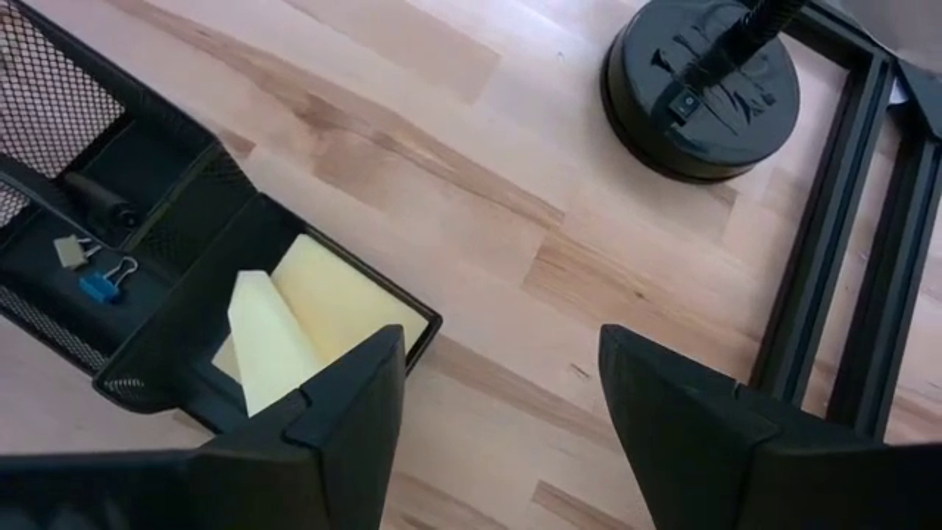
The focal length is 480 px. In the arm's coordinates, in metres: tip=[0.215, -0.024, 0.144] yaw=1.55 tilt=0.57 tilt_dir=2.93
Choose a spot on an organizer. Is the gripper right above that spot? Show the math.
Organizer: pixel (90, 125)
Spot straight below the gripper: (451, 354)
Offset right in the image ≈ -0.200 m
Offset up in the image ≈ 0.121 m
Image right, in the arm's axes = (cos(yaw), sin(yaw)) = (cos(1.55), sin(1.55)) = (0.021, 1.000)
Image up, in the arm's axes = (-sin(yaw), cos(yaw)) = (-1.000, 0.021)
Move = offset right · image right + offset up · image up = -0.200 · (0.021, 1.000) + 0.121 · (-1.000, 0.021) = (-0.125, -0.197) m
New position = tip + move = (0.215, -0.024) + (-0.125, -0.197) = (0.090, -0.221) m
Distance to move = √((-0.125)² + (-0.197)²) = 0.233 m
Lined up (within 0.02 m)? 0.233 ≥ 0.02, so no
